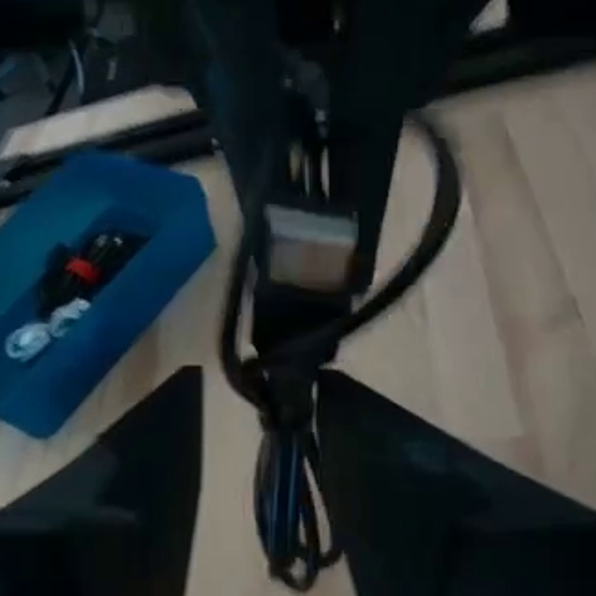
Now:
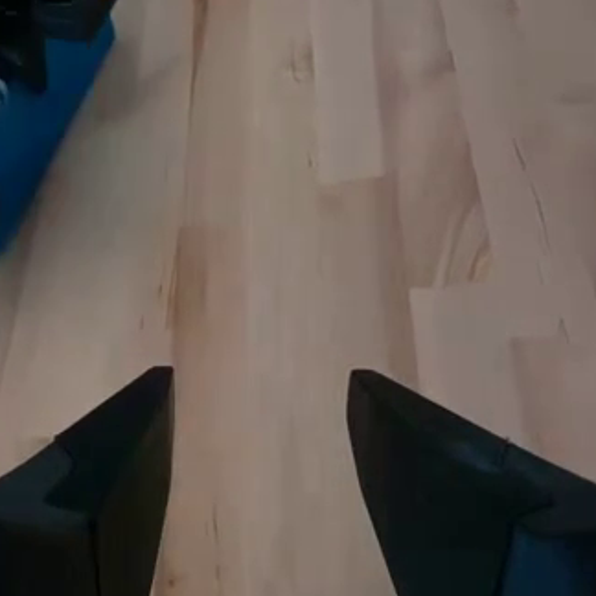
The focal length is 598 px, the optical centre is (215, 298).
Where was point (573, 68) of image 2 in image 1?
out of view
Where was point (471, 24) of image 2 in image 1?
[590, 268]
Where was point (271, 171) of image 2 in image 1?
hidden
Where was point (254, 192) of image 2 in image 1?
hidden
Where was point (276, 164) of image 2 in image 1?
hidden
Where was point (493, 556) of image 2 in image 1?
on the gripper
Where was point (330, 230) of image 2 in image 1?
hidden
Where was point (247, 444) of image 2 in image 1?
out of view
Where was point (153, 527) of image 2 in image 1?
on the gripper
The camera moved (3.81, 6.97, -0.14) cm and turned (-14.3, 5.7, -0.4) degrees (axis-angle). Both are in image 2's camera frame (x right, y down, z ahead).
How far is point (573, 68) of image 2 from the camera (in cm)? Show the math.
Match in image 1: out of view, so can't triangulate
Depth by eye ≈ 37.5 cm
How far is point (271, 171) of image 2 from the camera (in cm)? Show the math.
Match in image 1: hidden, so can't triangulate
Depth by eye ≈ 40.0 cm
